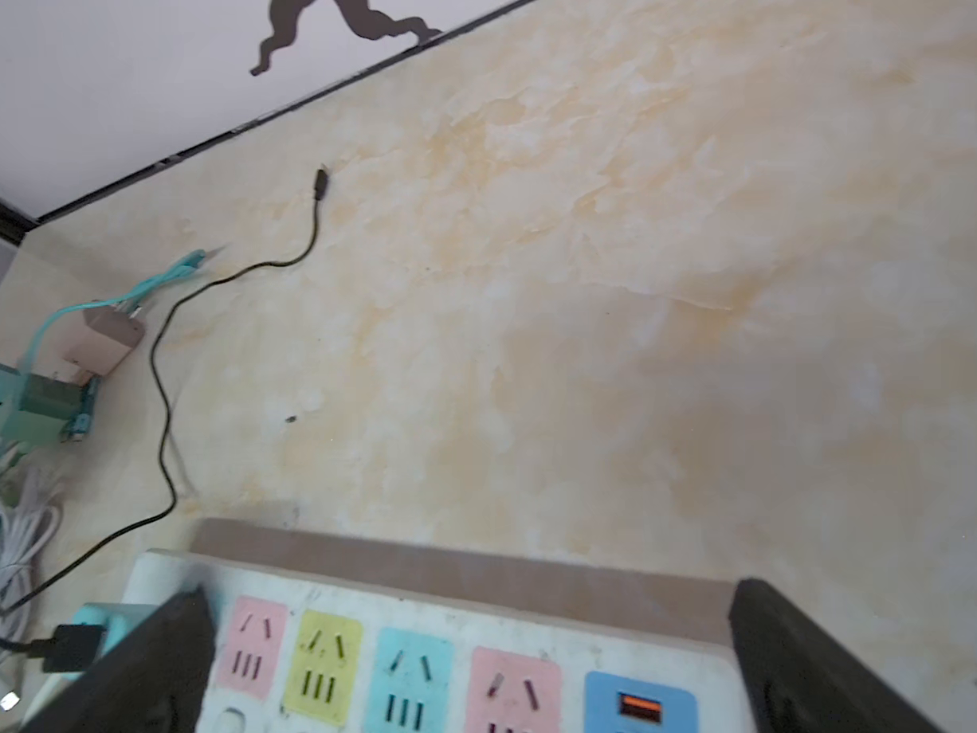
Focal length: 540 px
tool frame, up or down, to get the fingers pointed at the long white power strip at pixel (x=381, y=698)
down
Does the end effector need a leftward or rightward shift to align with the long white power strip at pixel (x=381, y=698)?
left
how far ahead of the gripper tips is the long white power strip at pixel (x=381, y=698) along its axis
5.7 centimetres
